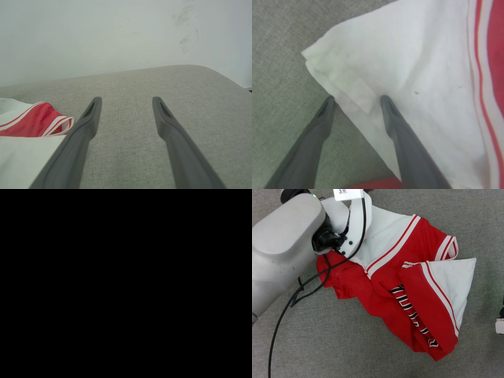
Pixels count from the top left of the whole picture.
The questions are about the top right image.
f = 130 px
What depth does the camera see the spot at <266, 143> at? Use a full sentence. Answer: Seen from the camera, the spot at <266, 143> lies at a depth of 8.1 centimetres.
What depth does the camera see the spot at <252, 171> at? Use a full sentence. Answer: Seen from the camera, the spot at <252, 171> lies at a depth of 8.0 centimetres.
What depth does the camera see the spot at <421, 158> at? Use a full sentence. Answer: Seen from the camera, the spot at <421, 158> lies at a depth of 6.3 centimetres.
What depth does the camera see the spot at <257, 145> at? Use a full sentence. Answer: Seen from the camera, the spot at <257, 145> lies at a depth of 8.0 centimetres.
